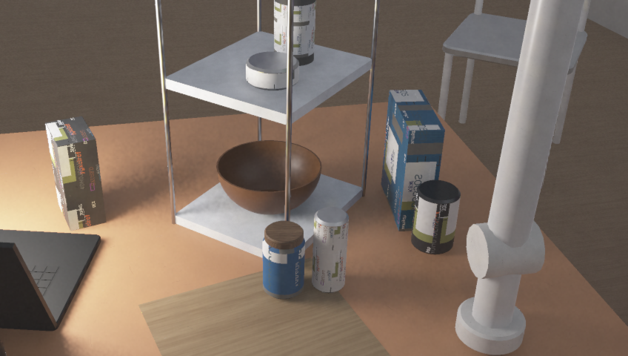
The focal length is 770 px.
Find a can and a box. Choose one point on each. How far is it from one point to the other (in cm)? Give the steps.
Can: pixel (435, 216), depth: about 128.2 cm
Box: pixel (76, 172), depth: about 130.3 cm
Offset in the image plane: about 60.7 cm
Depth offset = 130.3 - 128.2 = 2.1 cm
Total distance = sqrt(offset in the image plane^2 + depth offset^2) = sqrt(60.7^2 + 2.1^2) = 60.7 cm
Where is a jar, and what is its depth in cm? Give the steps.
Position in the image: (284, 259)
Opposite edges: (284, 220), (284, 299)
Size in the image = 299 - 220 = 79 px
True size: about 12.3 cm
Distance from the camera = focal length * true size / size in the image = 770 * 12.3 / 79 = 119.9 cm
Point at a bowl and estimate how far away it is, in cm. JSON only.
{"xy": [267, 175], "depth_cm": 146.7}
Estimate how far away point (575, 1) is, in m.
0.858
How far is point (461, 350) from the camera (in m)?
1.123
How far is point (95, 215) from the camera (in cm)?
135.9
